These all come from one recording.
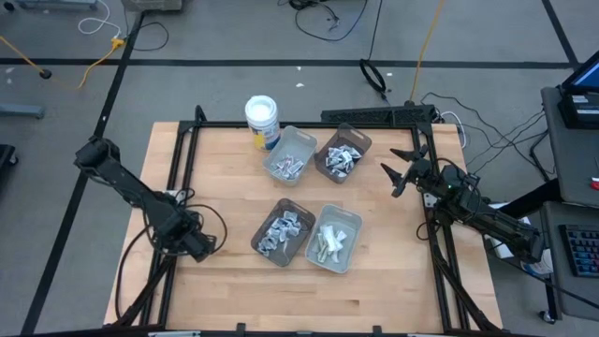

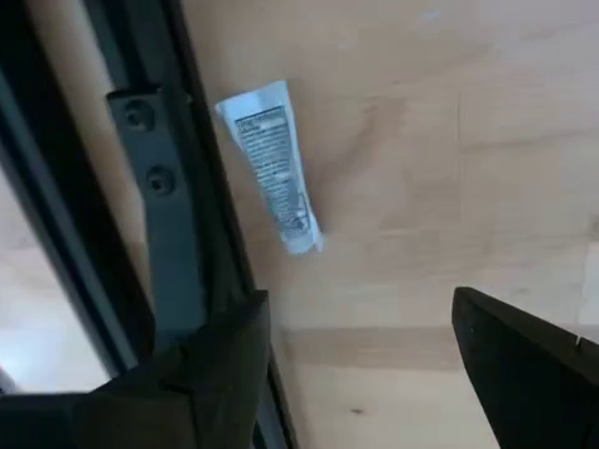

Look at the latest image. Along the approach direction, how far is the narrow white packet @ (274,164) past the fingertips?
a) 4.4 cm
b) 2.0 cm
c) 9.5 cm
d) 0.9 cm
a)
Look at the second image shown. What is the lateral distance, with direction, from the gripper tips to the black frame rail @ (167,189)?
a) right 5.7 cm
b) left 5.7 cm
b)
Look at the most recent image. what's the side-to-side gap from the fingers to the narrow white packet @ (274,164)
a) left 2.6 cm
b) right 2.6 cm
a)
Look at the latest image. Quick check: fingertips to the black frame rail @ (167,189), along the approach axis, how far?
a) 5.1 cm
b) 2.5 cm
b)
